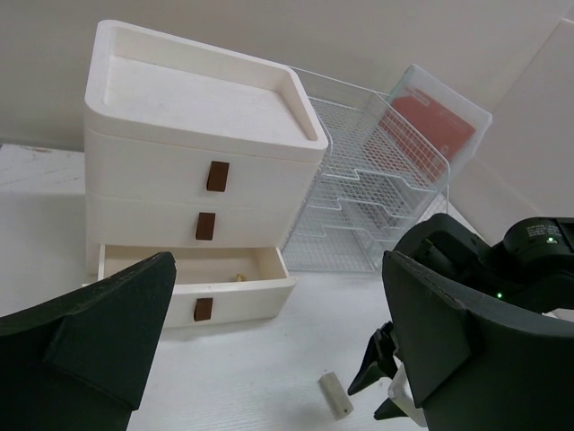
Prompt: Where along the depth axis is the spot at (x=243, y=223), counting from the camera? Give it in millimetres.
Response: 467 mm

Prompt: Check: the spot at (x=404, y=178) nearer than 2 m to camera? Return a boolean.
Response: True

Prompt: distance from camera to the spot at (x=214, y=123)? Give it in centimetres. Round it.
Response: 40 cm

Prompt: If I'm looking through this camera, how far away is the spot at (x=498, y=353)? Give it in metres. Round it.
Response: 0.07 m

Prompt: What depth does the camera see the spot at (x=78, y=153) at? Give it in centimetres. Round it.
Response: 66 cm

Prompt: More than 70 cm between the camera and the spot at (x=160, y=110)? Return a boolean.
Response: False

